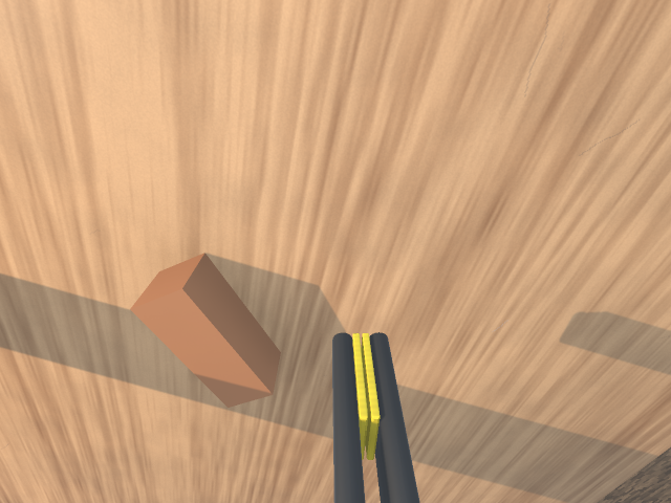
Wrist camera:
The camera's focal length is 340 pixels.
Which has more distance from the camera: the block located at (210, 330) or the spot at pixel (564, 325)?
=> When the spot at pixel (564, 325) and the block located at (210, 330) are compared by camera distance, the farther is the spot at pixel (564, 325).
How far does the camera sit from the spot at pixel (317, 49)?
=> Seen from the camera, the spot at pixel (317, 49) lies at a depth of 11.5cm.
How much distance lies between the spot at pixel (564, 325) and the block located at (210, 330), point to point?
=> In the real scene, the spot at pixel (564, 325) and the block located at (210, 330) are separated by 17.6cm, point to point.
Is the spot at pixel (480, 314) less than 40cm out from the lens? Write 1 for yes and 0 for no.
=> 1
